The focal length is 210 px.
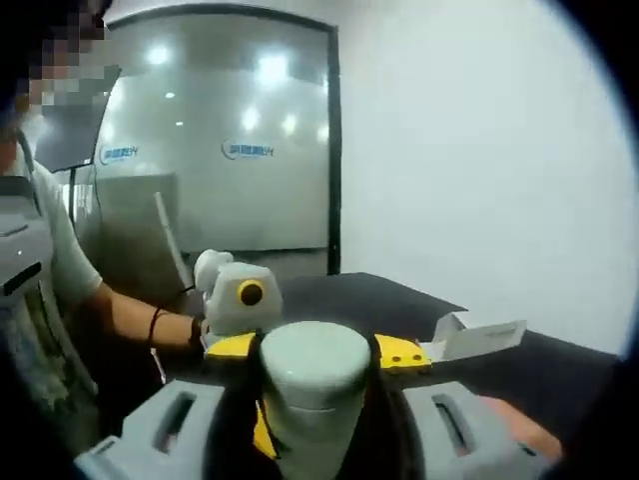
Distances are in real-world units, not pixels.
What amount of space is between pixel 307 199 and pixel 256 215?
256mm

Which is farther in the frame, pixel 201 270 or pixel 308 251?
pixel 308 251

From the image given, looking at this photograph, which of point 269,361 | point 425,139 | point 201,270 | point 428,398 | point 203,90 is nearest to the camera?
point 428,398

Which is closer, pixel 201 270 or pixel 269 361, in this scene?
pixel 269 361

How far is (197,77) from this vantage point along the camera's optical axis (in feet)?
2.161

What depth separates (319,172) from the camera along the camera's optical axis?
101.3 centimetres

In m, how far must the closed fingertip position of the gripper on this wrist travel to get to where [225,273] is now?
0.110

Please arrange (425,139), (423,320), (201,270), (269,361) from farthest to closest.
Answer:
(425,139) > (423,320) > (201,270) > (269,361)

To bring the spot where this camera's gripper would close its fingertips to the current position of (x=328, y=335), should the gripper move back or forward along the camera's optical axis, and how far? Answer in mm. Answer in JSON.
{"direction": "back", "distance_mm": 22}

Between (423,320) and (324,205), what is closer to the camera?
(423,320)

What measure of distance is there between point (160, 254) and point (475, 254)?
1152mm

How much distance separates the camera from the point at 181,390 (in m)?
0.047

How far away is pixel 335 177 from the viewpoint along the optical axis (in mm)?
1028

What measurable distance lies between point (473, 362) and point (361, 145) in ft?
2.903

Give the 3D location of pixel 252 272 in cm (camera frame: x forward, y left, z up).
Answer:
(18.7, 6.1, -3.0)

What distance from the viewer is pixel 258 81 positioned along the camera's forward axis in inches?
31.43

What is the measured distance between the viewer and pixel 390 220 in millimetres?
752

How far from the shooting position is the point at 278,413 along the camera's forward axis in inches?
3.25

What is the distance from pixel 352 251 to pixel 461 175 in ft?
1.977

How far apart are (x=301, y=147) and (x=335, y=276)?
0.623 meters

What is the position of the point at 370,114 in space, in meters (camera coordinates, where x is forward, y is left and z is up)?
(0.780, -0.229, 0.541)

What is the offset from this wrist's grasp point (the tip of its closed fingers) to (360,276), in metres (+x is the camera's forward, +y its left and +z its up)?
(0.698, -0.160, -0.091)

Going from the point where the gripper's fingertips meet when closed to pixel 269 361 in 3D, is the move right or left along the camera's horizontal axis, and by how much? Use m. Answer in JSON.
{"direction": "left", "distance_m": 0.034}

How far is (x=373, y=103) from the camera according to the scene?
2.471ft

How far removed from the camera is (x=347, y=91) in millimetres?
903

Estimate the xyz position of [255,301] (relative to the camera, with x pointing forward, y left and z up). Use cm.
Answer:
(18.5, 5.8, -5.7)

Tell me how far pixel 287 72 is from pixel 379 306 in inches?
45.39
